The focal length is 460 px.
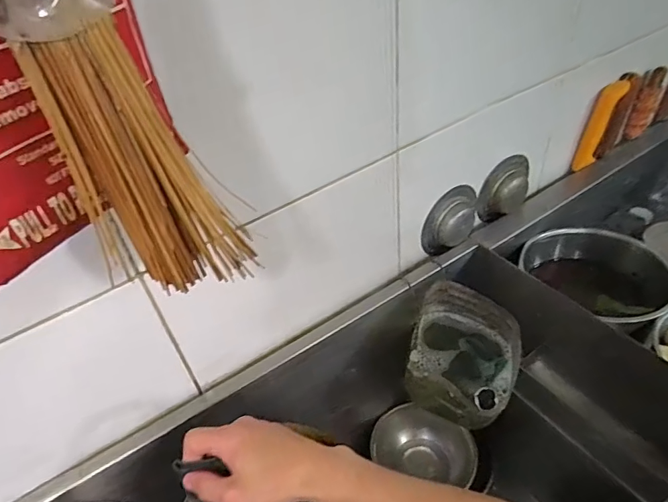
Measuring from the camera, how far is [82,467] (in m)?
0.470

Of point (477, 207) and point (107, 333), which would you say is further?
point (477, 207)

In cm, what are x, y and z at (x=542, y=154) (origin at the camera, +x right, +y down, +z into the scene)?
(32.6, -15.0, 71.7)

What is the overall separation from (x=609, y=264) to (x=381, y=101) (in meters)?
0.434

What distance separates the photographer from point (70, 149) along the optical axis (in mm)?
228

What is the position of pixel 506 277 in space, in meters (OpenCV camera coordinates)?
(0.241, 0.037, 0.643)

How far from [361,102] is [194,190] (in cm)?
27.2

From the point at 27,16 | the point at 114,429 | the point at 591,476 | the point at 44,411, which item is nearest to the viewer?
the point at 27,16

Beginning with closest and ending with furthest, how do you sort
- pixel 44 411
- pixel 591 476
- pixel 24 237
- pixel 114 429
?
pixel 24 237 → pixel 44 411 → pixel 114 429 → pixel 591 476

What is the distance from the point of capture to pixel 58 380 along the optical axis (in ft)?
1.364

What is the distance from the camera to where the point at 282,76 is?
0.477 meters

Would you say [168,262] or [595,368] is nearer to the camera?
[168,262]

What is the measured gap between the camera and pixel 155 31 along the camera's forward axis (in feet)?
1.043

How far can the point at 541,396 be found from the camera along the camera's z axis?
605 mm

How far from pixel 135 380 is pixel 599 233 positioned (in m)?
0.643

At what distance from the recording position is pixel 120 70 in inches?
8.63

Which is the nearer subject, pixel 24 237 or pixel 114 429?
pixel 24 237

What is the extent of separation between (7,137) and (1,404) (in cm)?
27.8

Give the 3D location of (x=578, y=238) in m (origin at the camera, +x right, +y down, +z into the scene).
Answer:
(0.357, -0.018, 0.671)

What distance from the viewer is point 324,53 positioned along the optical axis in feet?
1.502

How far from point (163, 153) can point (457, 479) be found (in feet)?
2.059

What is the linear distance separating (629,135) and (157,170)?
0.840 meters

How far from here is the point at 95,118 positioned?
0.733 ft
